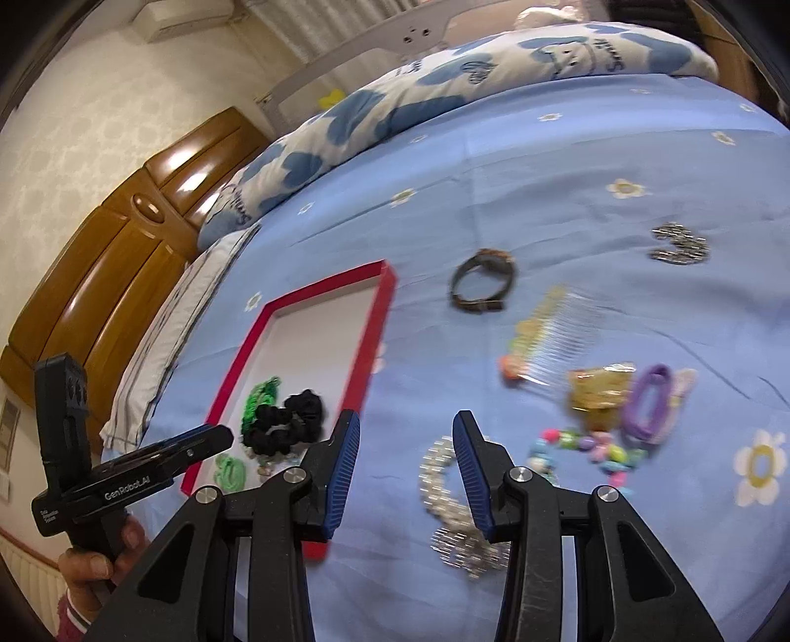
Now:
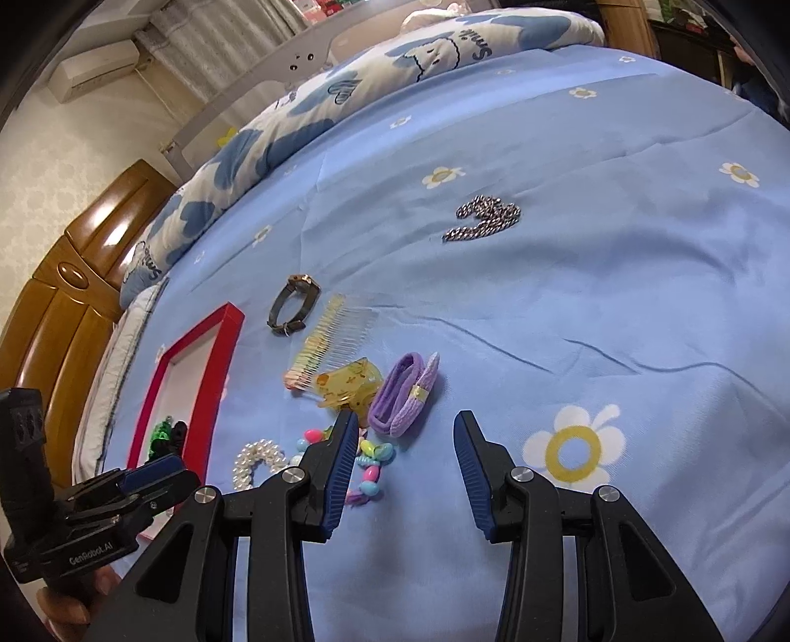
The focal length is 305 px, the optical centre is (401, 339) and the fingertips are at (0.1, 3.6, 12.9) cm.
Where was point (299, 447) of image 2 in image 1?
[532, 448]
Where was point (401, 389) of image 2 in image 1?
[659, 399]
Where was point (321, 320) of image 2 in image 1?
[538, 307]
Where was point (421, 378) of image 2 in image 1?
[678, 391]
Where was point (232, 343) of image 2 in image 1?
[385, 308]
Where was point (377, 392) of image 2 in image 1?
[629, 398]
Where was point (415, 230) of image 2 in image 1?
[618, 238]
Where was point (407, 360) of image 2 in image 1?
[656, 370]
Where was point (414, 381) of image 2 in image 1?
[671, 393]
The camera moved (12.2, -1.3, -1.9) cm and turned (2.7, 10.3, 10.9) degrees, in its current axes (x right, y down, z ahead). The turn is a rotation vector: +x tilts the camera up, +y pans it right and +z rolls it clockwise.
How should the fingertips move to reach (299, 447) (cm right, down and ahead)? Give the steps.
Same point in image 1: (532, 448)
Lens distortion: too large to triangulate
Estimated depth ≈ 17.7 cm
Right of the camera ≈ -6.5 cm
Down from the camera ≈ 6.9 cm
From the fingertips = (right, down, depth) - fingertips = (-6.5, 6.9, 17.7) - (0.1, 3.6, 12.9) = (-6.6, 3.3, 4.8) cm
Would closing now pinch that exact spot? no
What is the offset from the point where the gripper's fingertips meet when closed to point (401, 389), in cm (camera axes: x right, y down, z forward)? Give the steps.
Same point in image 1: (659, 399)
Lens distortion: too large to triangulate
Estimated depth ≈ 16.1 cm
Right of the camera = (x - centre x) · depth / focal length = (401 - 401) · 16.1 / 305 = 0.0 cm
Down from the camera = (y - centre y) · depth / focal length = (389 - 339) · 16.1 / 305 = 2.6 cm
From the fingertips = (right, down, depth) - fingertips = (0.0, 2.6, 16.1) - (0.1, 3.6, 12.9) = (-0.1, -1.0, 3.2) cm
Would closing now pinch that exact spot? no
